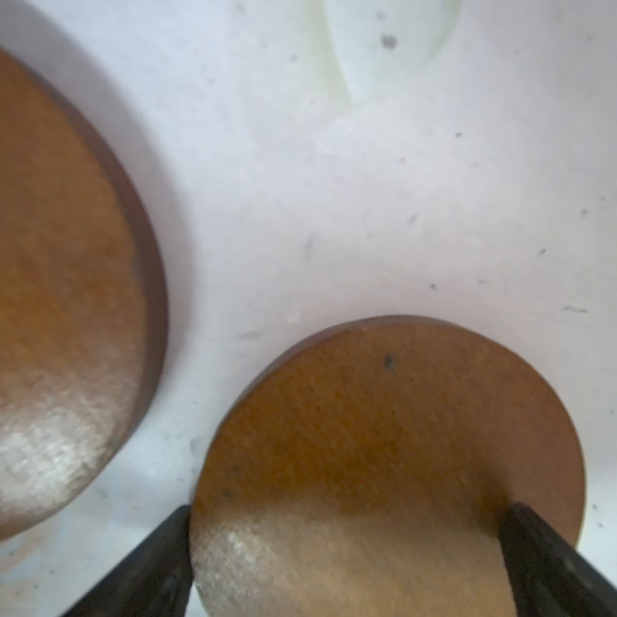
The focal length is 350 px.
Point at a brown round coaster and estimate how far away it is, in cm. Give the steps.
Pixel: (376, 453)
Opposite edges: (204, 467), (582, 465)
Size in pixels = sqrt((582 - 204)**2 + (467 - 465)**2) = 378 px
Actual size ~ 9.9 cm
Depth = focal length * actual size / size in pixels = 350 * 9.9 / 378 = 9.2 cm
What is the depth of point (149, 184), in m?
0.078
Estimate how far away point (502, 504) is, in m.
0.091
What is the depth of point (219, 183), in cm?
8.0
